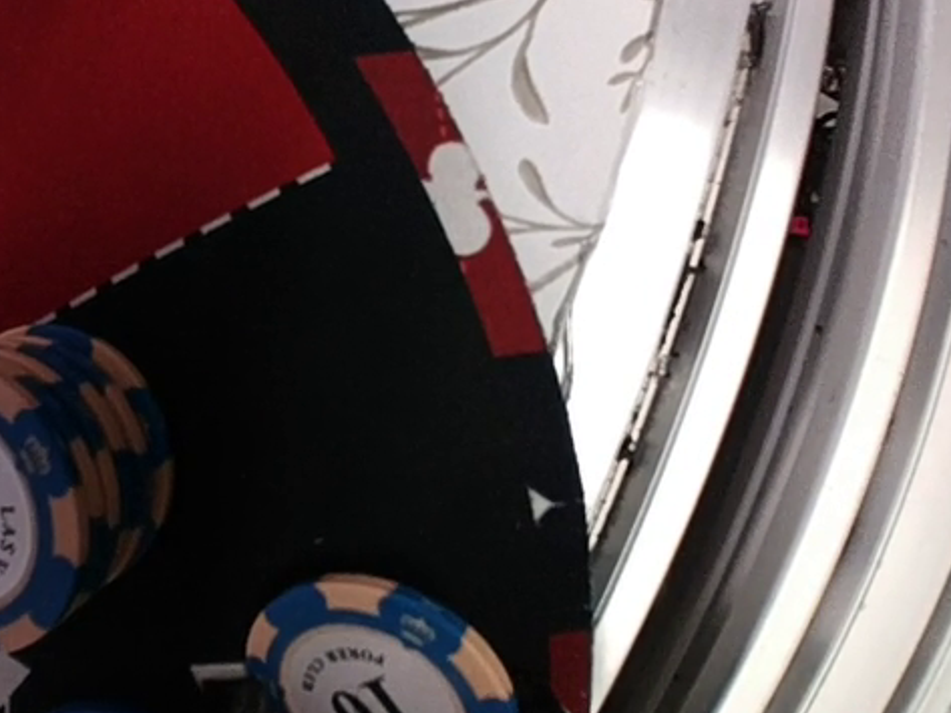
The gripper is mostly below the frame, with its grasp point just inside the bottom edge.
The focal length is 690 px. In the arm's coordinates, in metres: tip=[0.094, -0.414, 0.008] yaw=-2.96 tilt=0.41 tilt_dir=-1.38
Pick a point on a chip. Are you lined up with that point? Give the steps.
Chip: at (393, 699)
Spot straight below the gripper: (386, 711)
Error right in the picture ≈ 0.001 m
Error up in the picture ≈ 0.007 m
Picture right, in the arm's axes = (cos(yaw), sin(yaw)) = (cos(-2.96), sin(-2.96)) = (-0.984, -0.181)
Picture up, in the arm's axes = (-sin(yaw), cos(yaw)) = (0.181, -0.984)
Move = error right × picture right + error up × picture up = 0.001 × (-0.984, -0.181) + 0.007 × (0.181, -0.984) = (0.000, -0.007) m
Target = tip + move = (0.094, -0.414) + (0.000, -0.007) = (0.094, -0.421) m
Distance to move = √(0.000² + (-0.007)²) = 0.007 m
Lined up (within 0.02 m)? 0.007 < 0.02, so yes
